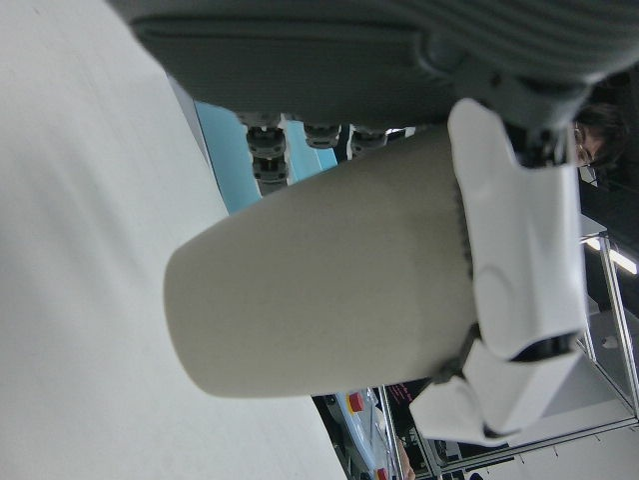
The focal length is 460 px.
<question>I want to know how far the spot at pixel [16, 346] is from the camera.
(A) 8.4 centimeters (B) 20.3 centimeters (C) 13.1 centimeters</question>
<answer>B</answer>
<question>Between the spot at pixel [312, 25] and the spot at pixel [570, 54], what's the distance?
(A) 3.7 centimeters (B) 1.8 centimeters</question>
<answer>A</answer>
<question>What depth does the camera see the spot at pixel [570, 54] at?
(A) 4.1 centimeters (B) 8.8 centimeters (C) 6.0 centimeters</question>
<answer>C</answer>
